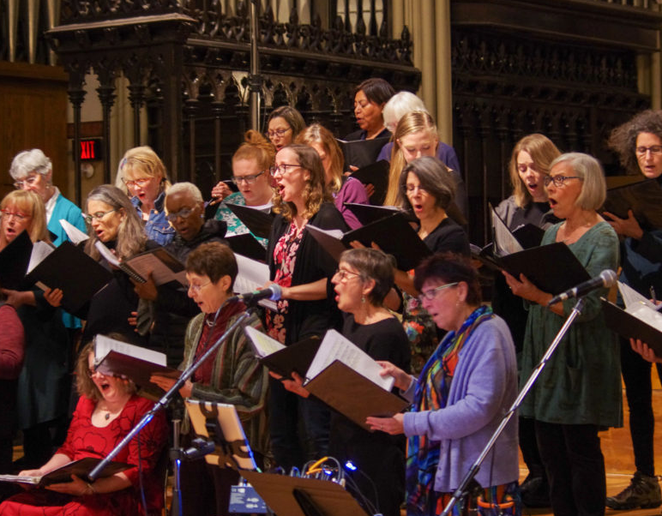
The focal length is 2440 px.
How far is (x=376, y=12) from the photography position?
16412mm

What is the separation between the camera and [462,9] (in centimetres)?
1639

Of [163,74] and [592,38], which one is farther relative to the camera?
[592,38]

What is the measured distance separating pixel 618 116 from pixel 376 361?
35.0ft

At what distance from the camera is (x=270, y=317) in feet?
29.7

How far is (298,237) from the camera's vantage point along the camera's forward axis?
29.2ft

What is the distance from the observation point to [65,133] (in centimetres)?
1667

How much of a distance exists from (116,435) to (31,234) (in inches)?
67.5

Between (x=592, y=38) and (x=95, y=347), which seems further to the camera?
(x=592, y=38)

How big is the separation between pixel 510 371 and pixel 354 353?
555 mm

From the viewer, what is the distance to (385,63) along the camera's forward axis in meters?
15.7

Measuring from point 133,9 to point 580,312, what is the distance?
5701mm

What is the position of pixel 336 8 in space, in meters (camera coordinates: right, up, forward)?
(0.04, 1.68, 16.42)

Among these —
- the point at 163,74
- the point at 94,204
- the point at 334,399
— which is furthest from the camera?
the point at 163,74

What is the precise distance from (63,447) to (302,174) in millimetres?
1397

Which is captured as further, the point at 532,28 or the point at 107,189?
the point at 532,28

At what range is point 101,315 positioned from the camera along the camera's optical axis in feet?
32.1

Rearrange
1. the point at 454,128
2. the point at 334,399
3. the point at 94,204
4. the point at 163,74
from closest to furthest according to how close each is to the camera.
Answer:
the point at 334,399, the point at 94,204, the point at 163,74, the point at 454,128

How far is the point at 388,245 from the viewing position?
807 centimetres

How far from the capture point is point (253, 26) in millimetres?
12334

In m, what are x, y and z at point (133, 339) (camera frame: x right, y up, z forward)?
(-0.79, -0.33, 9.70)

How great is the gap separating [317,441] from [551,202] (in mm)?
1156

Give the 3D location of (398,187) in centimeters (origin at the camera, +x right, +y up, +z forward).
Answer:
(25, 26, 914)
